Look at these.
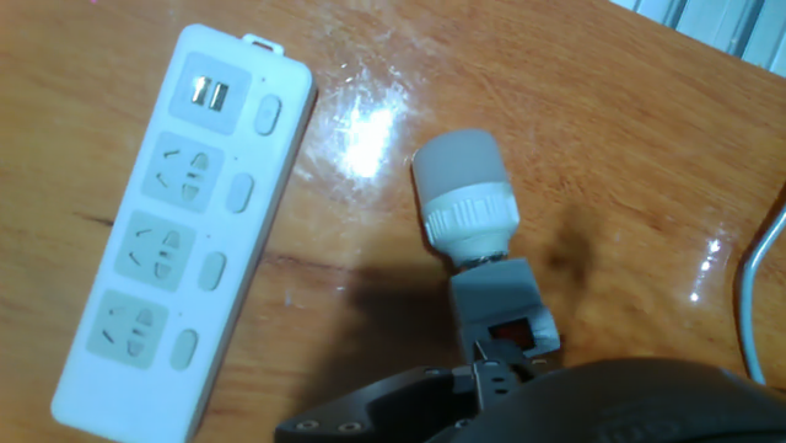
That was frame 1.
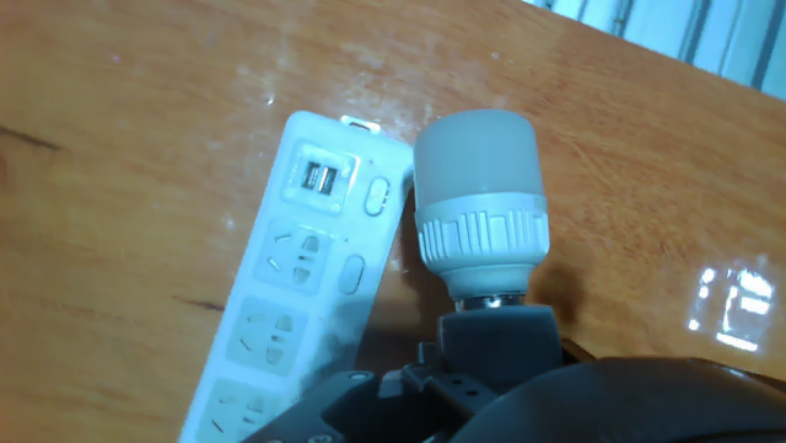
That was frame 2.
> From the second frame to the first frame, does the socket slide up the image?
yes
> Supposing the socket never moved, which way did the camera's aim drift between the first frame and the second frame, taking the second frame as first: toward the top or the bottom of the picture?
the bottom
